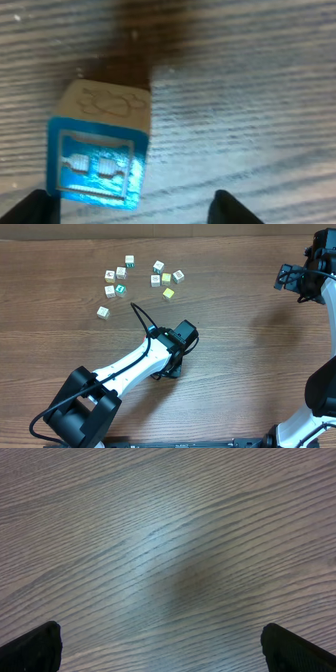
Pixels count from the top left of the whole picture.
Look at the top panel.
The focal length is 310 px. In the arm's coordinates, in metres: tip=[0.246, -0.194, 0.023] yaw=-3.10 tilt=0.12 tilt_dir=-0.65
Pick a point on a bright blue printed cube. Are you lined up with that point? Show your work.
Bright blue printed cube: at (98, 155)
Where the gripper would land: (120, 208)
Offset right in the picture ≈ -0.006 m
Offset up in the picture ≈ 0.019 m
Picture right, in the arm's axes = (cos(yaw), sin(yaw)) = (cos(-3.10), sin(-3.10)) = (-0.999, -0.042)
Picture up, in the arm's axes = (-sin(yaw), cos(yaw)) = (0.042, -0.999)
Move = offset right × picture right + offset up × picture up = -0.006 × (-0.999, -0.042) + 0.019 × (0.042, -0.999) = (0.007, -0.019) m
New position = tip + move = (0.246, -0.194) + (0.007, -0.019) = (0.253, -0.213) m
Distance to move = √(0.007² + (-0.019)²) = 0.02025 m
Lined up (within 0.02 m)? 0.02025 ≥ 0.02, so no
